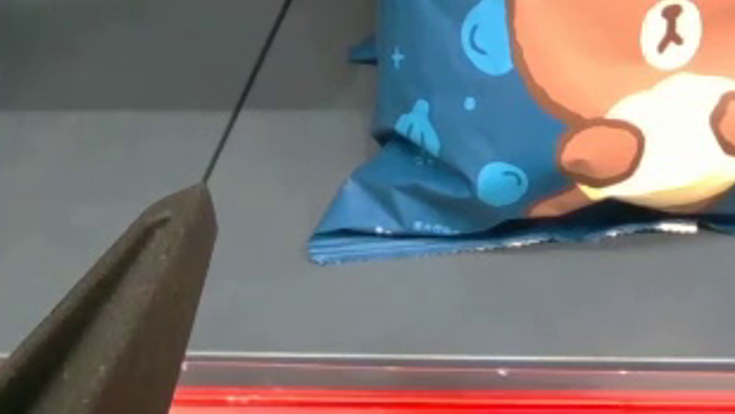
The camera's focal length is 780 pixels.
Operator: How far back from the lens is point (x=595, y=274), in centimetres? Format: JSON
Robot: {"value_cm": 23.8}
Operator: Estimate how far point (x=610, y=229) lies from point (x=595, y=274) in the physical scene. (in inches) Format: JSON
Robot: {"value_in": 0.7}
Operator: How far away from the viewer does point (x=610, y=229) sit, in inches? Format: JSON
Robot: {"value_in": 9.7}
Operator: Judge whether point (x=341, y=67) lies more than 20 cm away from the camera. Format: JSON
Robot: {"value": true}
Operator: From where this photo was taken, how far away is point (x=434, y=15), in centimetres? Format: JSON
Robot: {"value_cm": 21.9}
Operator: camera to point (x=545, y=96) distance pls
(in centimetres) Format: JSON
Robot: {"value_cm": 21.1}
